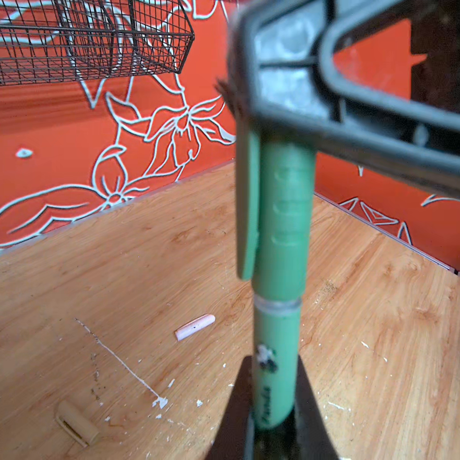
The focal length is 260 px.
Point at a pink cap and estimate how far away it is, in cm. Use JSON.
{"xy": [195, 326], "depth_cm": 37.8}
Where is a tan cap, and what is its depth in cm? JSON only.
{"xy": [77, 422], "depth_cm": 28.3}
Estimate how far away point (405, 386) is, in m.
0.368
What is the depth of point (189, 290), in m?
0.431
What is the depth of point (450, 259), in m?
0.642
